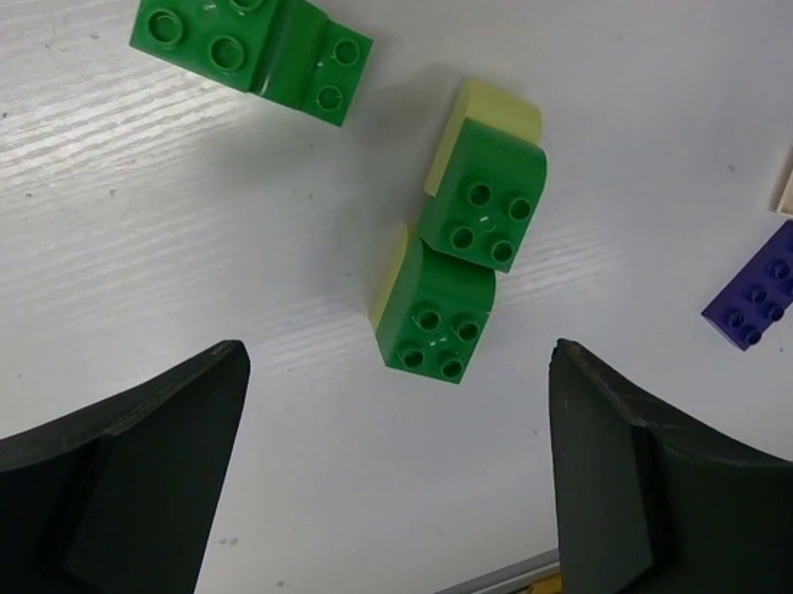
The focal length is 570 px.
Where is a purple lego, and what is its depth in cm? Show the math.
Position in the image: (782, 271)
Endpoints: (746, 264), (789, 305)
Span in pixels = √((789 - 746)² + (305 - 264)²) = 59 px
Actual span ≈ 3.1 cm
Distance from the camera = focal length · actual span / span in pixels = 570 · 3.1 / 59 = 29.9 cm
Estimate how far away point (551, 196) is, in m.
0.254
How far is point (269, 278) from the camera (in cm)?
24.2
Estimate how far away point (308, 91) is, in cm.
19.1
